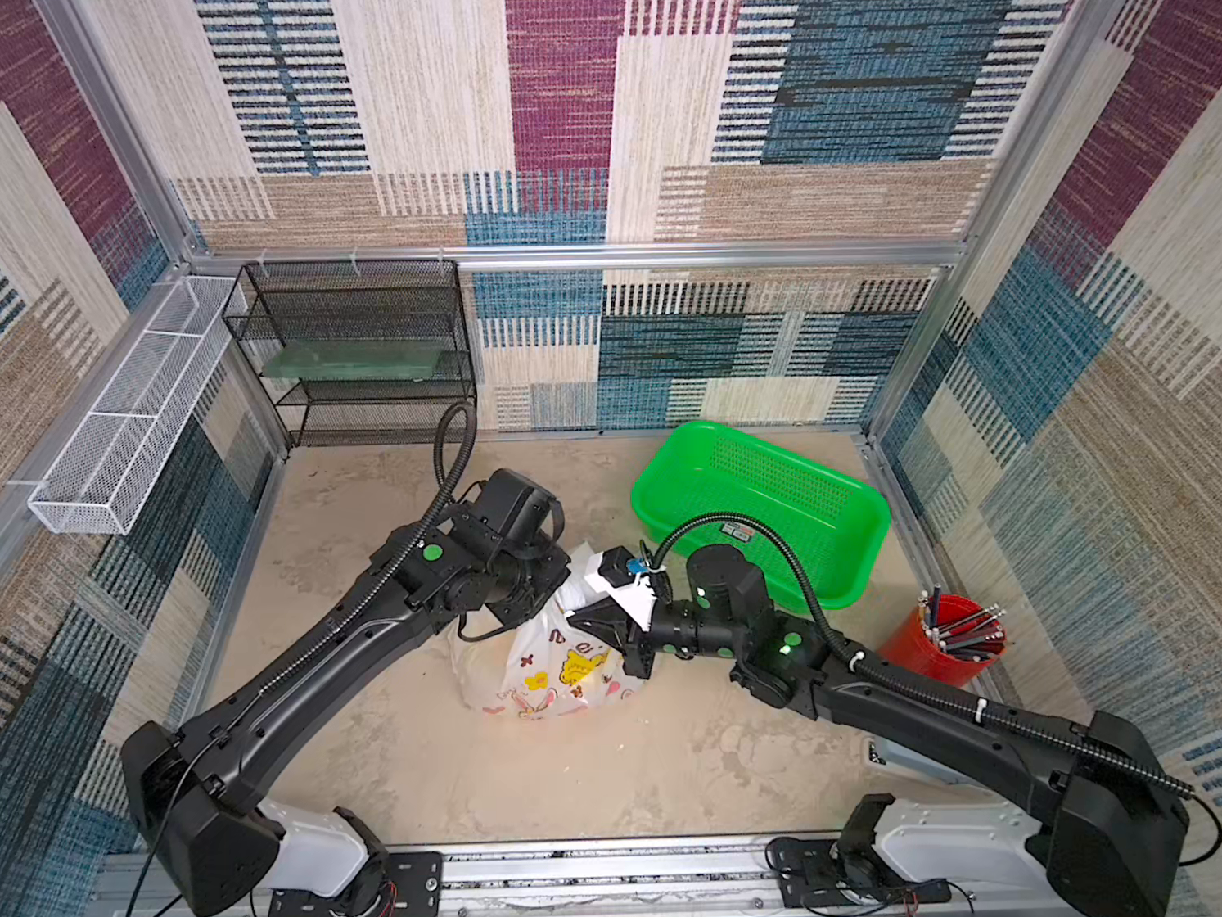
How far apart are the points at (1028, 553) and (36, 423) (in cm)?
127.2
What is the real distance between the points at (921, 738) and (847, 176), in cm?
76.9
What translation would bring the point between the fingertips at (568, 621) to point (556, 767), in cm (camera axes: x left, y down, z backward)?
1.3, 22.2, -11.4
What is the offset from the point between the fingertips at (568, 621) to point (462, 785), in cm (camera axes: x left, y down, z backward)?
14.0, 24.0, -10.1
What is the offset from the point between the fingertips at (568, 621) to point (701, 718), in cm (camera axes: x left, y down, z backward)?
-19.1, 16.8, -15.0
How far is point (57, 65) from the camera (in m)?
0.725
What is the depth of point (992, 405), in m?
0.945
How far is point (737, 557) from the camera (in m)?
0.597
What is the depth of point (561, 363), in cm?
115.3
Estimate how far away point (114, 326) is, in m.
0.811
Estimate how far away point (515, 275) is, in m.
1.010
